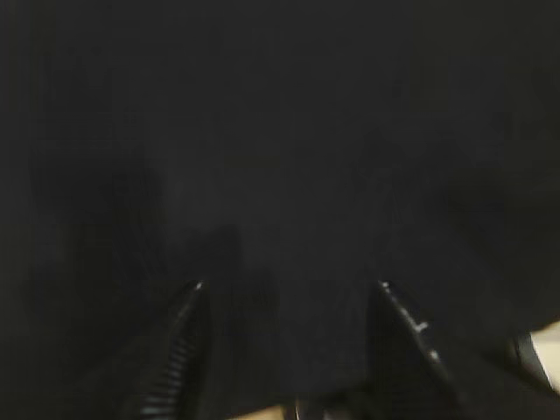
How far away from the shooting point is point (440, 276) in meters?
0.278

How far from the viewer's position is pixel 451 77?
317mm

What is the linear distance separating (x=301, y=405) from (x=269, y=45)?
0.243 metres

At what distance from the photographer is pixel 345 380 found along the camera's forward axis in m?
0.258

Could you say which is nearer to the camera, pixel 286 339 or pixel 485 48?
pixel 286 339

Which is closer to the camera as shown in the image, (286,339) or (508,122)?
(286,339)

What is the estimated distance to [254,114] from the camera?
30.3 centimetres

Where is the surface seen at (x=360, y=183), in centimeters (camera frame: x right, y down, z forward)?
(5.5, -0.8, 29.3)

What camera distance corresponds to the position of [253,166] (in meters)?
0.293

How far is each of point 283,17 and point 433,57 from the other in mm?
115

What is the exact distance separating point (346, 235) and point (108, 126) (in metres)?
0.177

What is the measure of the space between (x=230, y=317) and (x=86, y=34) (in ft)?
0.737

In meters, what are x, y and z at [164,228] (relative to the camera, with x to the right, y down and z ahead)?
(-0.075, 0.022, 0.280)

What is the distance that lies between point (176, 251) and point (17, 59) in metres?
0.179

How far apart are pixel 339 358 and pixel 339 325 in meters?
0.019

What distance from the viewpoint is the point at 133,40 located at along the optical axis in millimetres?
313

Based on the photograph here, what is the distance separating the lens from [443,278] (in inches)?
10.92

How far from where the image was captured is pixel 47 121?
11.62 inches

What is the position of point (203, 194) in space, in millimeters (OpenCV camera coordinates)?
(-51, -1, 287)

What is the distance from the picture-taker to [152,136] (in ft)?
0.970
